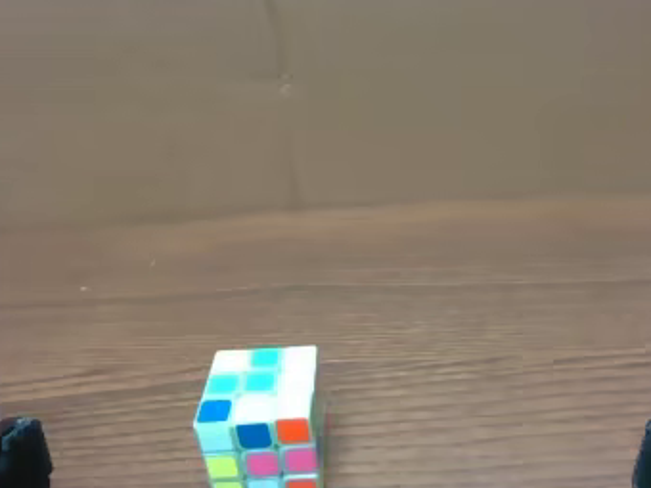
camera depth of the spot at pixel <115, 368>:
445mm.
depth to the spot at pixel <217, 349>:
453mm.
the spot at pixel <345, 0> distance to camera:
547mm.
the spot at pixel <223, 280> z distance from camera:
543mm.
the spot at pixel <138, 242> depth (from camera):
633mm.
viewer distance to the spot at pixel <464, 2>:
537mm.
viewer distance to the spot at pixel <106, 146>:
632mm.
